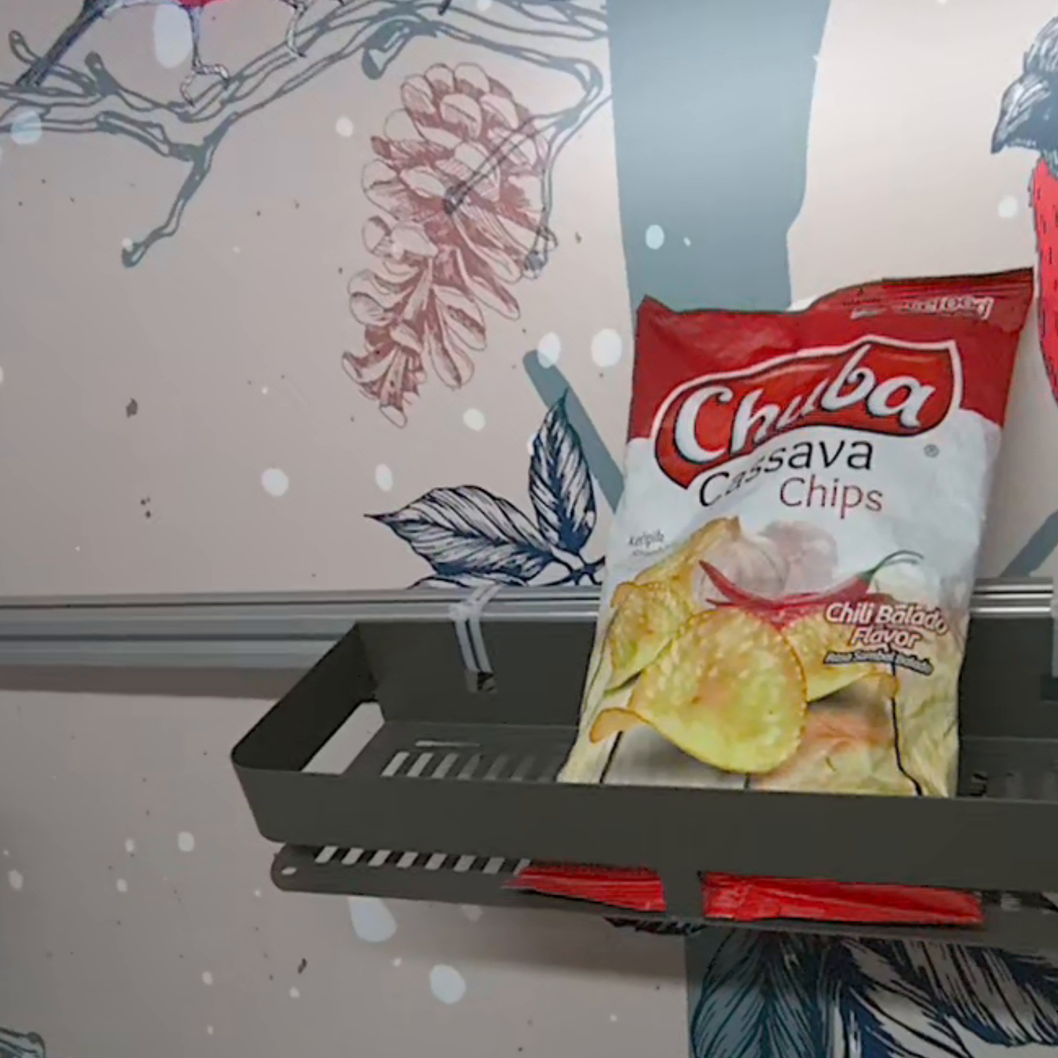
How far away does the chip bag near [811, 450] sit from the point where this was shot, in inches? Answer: 17.7
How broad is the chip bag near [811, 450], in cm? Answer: 15.9
